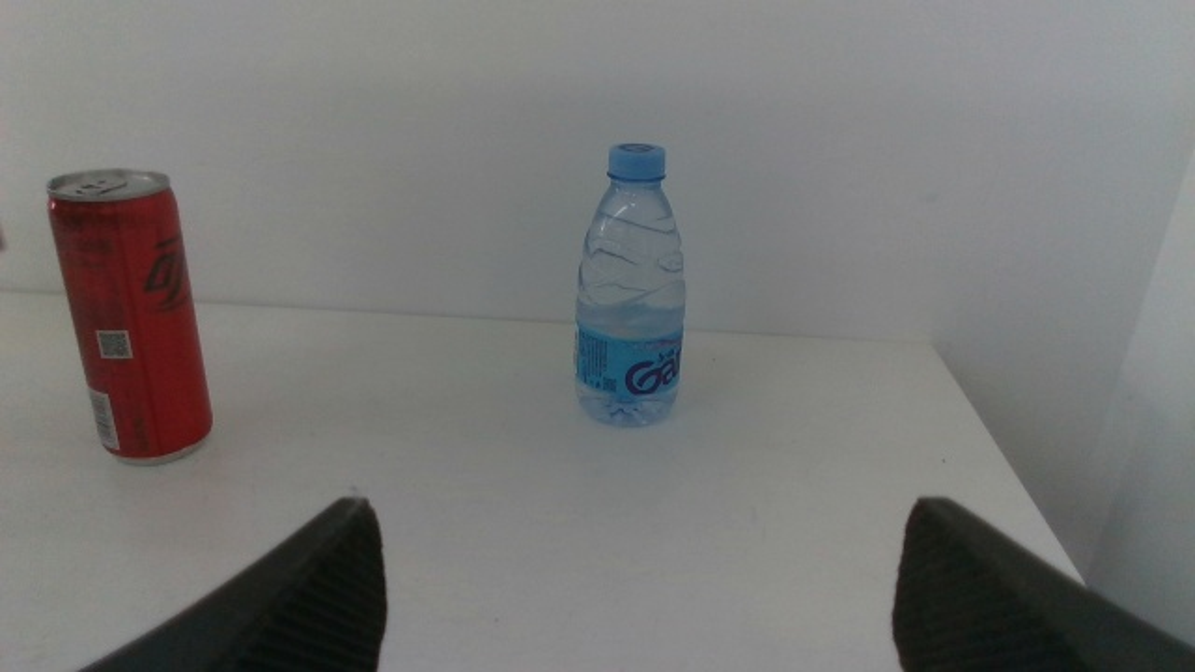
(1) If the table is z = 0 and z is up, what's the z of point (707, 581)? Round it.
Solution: 0 inches
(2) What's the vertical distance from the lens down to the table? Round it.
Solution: 10 inches
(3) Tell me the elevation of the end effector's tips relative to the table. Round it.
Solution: 7 inches
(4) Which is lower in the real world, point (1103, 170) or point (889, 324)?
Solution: point (889, 324)
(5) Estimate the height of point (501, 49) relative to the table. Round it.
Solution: 8 inches
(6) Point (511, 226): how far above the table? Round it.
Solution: 3 inches
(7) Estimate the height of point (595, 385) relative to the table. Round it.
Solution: 1 inch
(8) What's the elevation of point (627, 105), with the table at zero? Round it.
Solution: 7 inches
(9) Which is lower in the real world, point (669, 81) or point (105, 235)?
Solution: point (105, 235)
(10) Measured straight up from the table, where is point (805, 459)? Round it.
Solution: 0 inches
